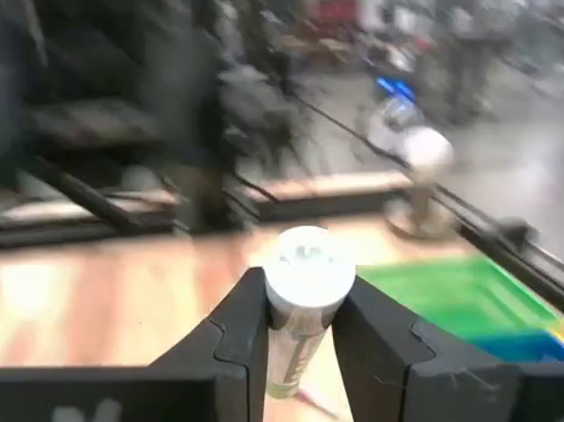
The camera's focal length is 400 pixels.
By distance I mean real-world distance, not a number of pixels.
[request] distance the spot at pixel (557, 25) and the spot at pixel (420, 209)
[reply] About 499.4 centimeters apart.
[request] i need the depth for the spot at pixel (160, 304)
[reply] It's 46.1 centimeters away.
[request] Let me know the depth of the spot at pixel (552, 236).
[reply] It's roughly 244.4 centimeters from the lens.
[request] How far is the spot at pixel (487, 226) from where the picture was taken?
[reply] The depth is 59.4 centimeters.
[request] Distance of the spot at pixel (557, 25) from the lens?
[reply] About 433.0 centimeters.
[request] From where the camera is, is the spot at pixel (508, 382) the more distant one compared to the spot at pixel (420, 209)?
[reply] No
[request] Distance, the spot at pixel (487, 226) to the spot at pixel (552, 236)?
[reply] Estimated: 227.1 centimeters.
[request] Looking at this photo, what's the depth of the spot at pixel (238, 244)?
[reply] Its depth is about 58.9 centimeters.
